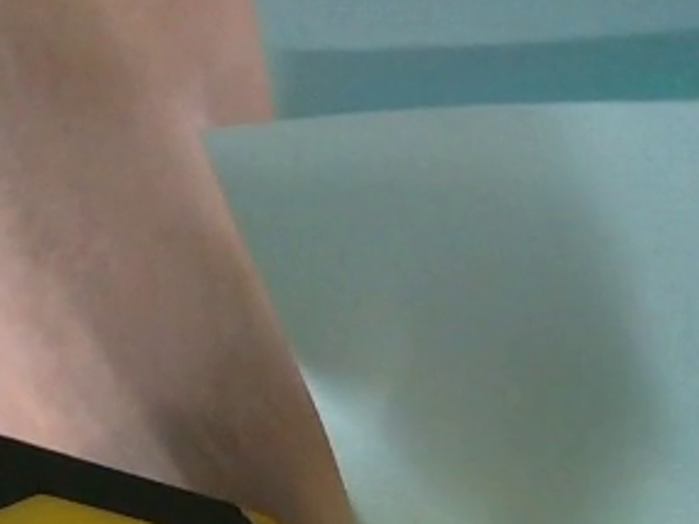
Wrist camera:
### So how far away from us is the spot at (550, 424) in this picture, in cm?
8.5 centimeters

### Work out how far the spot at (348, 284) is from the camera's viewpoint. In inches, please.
4.1 inches

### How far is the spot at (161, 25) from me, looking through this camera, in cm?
12.1 centimeters

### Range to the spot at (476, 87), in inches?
3.2 inches

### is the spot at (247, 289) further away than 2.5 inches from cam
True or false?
true

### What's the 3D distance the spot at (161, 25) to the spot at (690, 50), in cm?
7.3 centimeters

